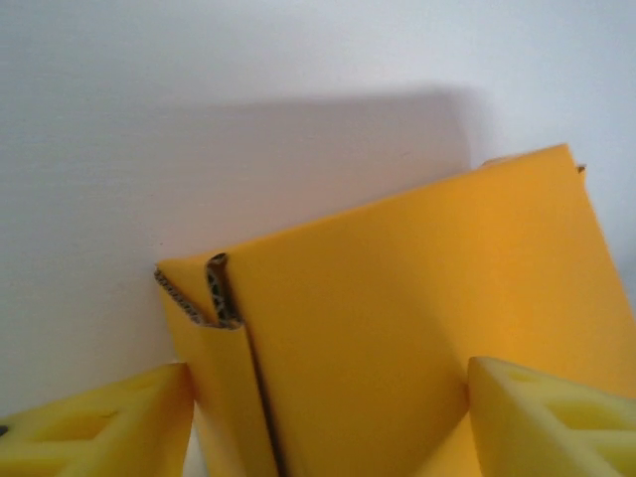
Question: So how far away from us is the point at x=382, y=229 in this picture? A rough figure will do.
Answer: About 9 cm

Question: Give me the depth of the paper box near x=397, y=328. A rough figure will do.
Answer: About 9 cm

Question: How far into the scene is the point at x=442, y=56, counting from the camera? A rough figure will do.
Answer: About 16 cm

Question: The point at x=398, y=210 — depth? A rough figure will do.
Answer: About 9 cm

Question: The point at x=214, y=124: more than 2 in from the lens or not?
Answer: Yep

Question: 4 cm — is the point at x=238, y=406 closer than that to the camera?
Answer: Nope

